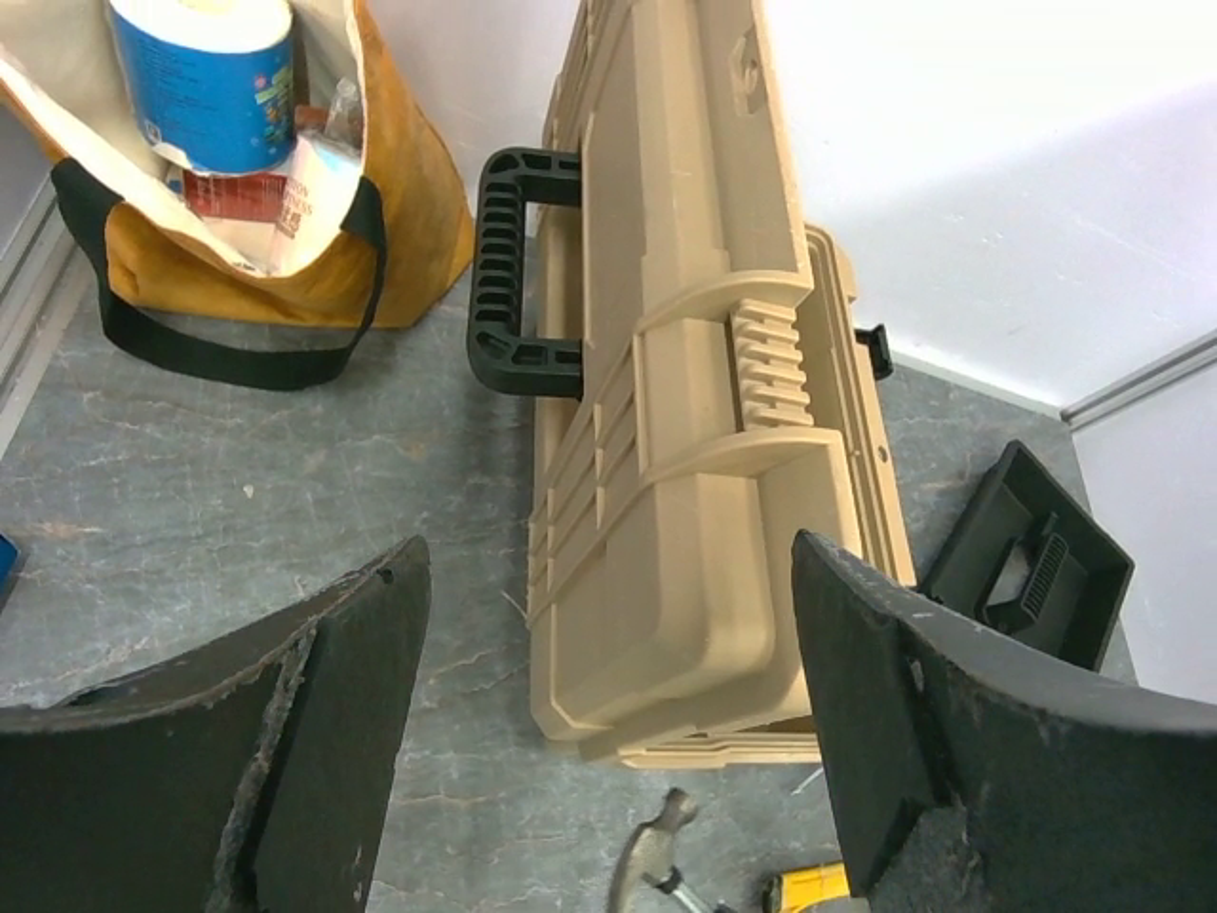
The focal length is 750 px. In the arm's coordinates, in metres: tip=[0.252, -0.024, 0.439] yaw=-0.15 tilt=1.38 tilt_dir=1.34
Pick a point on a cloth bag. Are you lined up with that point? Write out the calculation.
Cloth bag: pixel (404, 238)
Spot straight below the gripper: (361, 772)
Error right in the image ≈ -0.041 m (measured in the arm's xy plane; from this camera angle, the point appears right of the landing spot)
Error up in the image ≈ 0.319 m
Image right, in the arm's axes = (cos(yaw), sin(yaw)) = (cos(-0.15), sin(-0.15)) = (0.989, -0.149)
Image up, in the arm's axes = (-sin(yaw), cos(yaw)) = (0.149, 0.989)
Move = error right · image right + error up · image up = -0.041 · (0.989, -0.149) + 0.319 · (0.149, 0.989) = (0.007, 0.322) m
Goal = tip + move = (0.252, -0.024) + (0.007, 0.322) = (0.259, 0.298) m
Distance to move = √(0.007² + 0.322²) = 0.322 m
Lined up (within 0.02 m)? 0.322 ≥ 0.02, so no
